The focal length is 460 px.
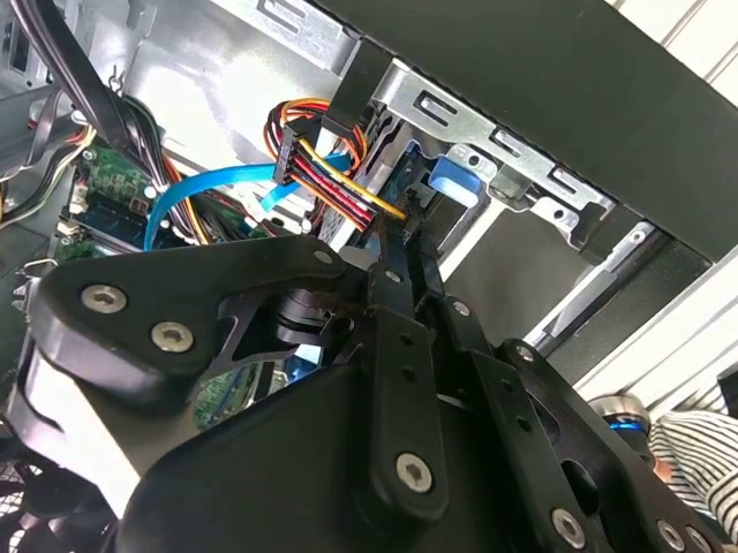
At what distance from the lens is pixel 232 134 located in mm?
299

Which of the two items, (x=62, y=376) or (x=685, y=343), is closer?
(x=62, y=376)

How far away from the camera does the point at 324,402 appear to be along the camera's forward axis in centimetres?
7.7

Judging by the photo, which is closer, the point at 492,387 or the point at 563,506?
the point at 563,506

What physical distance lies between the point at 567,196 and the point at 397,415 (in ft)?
0.330

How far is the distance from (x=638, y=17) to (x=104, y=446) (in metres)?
0.330

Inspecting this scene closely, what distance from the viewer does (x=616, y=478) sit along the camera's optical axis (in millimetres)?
88

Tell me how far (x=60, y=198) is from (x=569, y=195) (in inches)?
12.83

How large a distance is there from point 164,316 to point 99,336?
11 millimetres

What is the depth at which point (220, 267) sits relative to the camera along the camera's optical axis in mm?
90

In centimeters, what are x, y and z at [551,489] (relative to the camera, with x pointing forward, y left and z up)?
(7.1, -2.9, -3.4)

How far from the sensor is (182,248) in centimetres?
9.0

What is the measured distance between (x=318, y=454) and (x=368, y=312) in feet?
0.123

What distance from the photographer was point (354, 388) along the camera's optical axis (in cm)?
8.2

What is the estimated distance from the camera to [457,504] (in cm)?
7.0

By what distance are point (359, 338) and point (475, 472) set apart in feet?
0.113

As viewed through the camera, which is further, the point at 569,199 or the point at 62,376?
the point at 569,199

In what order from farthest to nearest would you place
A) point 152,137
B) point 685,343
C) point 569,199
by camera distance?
point 685,343 > point 152,137 > point 569,199

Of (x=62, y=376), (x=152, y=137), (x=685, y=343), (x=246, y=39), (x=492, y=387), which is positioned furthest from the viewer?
(x=685, y=343)

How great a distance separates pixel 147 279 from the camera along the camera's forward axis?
7.8 cm

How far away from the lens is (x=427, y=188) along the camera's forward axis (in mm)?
155

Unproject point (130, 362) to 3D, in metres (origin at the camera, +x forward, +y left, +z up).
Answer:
(0.064, 0.033, -0.012)

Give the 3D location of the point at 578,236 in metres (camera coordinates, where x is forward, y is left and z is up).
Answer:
(0.153, -0.071, 0.013)
